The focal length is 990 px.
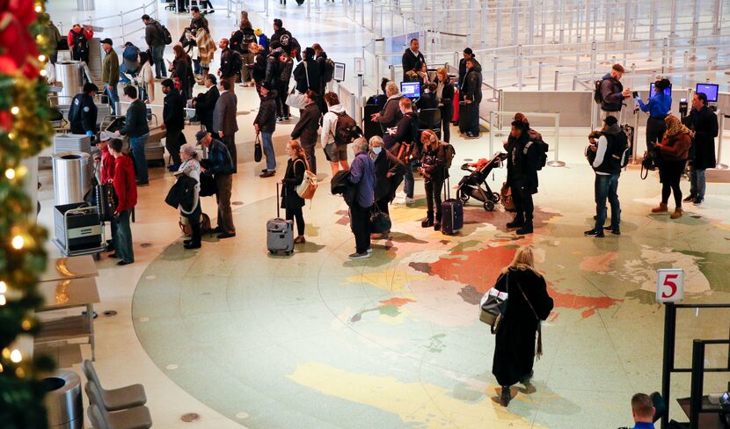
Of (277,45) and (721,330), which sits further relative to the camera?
(277,45)

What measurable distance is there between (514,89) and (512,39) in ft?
18.3

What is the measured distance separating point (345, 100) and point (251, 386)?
34.9 ft

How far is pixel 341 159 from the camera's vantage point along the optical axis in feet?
47.1

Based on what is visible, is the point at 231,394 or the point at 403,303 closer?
the point at 231,394

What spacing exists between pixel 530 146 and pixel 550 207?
6.28 feet

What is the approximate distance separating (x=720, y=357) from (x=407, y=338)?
2.79 m

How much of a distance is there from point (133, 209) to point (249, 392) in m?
3.98

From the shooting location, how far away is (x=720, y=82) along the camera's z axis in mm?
24109

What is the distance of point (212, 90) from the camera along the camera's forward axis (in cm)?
1535

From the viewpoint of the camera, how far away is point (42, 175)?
15.4m

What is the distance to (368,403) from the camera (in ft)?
26.5

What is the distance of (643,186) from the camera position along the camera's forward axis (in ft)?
47.5

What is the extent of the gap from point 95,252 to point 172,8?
91.6 feet

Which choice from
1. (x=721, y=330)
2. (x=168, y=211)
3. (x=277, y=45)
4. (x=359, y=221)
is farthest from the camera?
(x=277, y=45)

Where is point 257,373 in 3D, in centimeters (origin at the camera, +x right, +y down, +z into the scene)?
(-94, 139, 863)

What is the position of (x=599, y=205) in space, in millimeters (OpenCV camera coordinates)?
(2863, -113, 12055)

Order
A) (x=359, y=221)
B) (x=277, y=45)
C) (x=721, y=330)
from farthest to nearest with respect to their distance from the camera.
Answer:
(x=277, y=45) → (x=359, y=221) → (x=721, y=330)

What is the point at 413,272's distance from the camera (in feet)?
36.2

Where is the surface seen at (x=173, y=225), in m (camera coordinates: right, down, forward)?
(-2.50, 0.14, 12.92)

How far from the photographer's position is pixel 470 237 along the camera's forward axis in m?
12.2

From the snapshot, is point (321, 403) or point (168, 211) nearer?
point (321, 403)

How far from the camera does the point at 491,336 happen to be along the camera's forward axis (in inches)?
366
